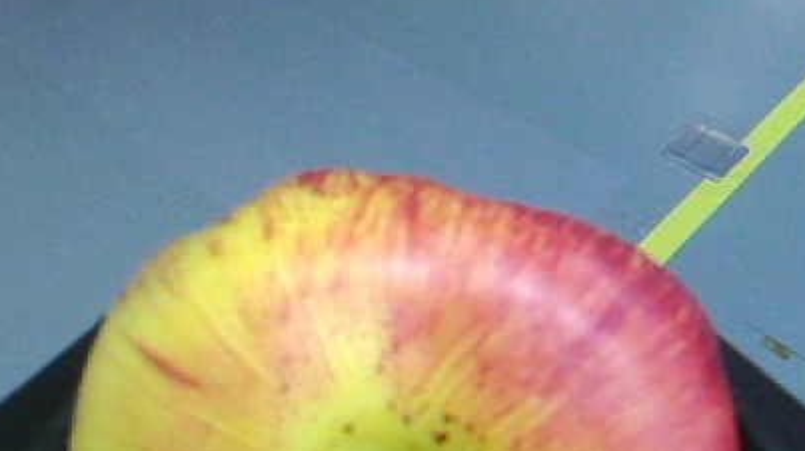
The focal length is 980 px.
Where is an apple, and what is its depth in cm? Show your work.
Position in the image: (398, 414)
Opposite edges: (76, 412), (734, 412)
Size in the image = 734 - 76 = 658 px
Actual size ≈ 5.9 cm
Distance from the camera = focal length * actual size / size in the image = 980 * 5.9 / 658 = 8.8 cm
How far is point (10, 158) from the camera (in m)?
1.900
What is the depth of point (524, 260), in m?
0.091
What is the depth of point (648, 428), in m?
0.086
